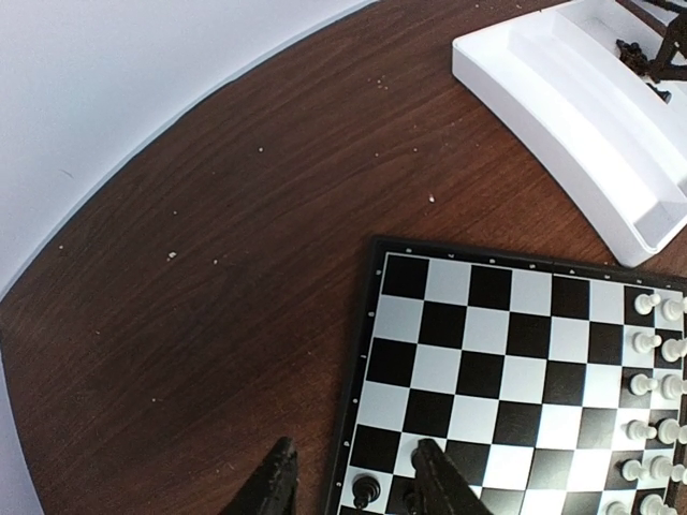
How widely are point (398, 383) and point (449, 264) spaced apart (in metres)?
0.094

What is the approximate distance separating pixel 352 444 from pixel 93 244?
372 mm

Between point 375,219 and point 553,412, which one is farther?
point 375,219

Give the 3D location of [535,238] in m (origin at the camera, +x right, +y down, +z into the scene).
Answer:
(0.149, -0.024, 0.270)

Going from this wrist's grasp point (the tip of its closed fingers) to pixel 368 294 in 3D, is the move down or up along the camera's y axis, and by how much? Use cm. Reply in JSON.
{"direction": "up", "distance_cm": 3.4}

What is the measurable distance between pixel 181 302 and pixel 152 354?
0.060 meters

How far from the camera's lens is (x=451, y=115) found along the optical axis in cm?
32.0

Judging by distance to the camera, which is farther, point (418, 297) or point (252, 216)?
point (252, 216)

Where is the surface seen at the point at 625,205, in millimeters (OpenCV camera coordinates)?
(244, -56, 258)

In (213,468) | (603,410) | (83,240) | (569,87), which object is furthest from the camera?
(83,240)

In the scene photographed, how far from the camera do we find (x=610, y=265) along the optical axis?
0.249 meters

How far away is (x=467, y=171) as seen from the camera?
0.299 metres

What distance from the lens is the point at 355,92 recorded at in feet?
1.146

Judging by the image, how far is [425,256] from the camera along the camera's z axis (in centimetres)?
26.5

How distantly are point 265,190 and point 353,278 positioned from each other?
0.124 metres

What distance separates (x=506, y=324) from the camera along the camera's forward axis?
0.239 m

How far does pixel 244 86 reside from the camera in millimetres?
388

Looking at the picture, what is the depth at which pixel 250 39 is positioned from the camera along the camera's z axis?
388 millimetres

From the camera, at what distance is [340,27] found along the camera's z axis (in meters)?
0.394

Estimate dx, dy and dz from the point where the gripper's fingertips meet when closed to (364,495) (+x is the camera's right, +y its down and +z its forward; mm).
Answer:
(6, 96, 113)

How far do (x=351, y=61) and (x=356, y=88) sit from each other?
0.048 m

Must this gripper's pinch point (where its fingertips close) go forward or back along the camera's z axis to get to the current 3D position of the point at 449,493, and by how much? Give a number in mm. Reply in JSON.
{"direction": "back", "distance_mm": 28}

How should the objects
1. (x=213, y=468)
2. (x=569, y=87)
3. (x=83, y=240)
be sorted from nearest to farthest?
(x=213, y=468), (x=569, y=87), (x=83, y=240)

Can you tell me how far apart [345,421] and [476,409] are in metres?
0.091

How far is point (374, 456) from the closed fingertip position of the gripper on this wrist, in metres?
0.156

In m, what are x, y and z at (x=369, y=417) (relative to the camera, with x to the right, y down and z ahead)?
(0.012, 0.104, 0.237)

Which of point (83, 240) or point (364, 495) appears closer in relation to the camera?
point (364, 495)
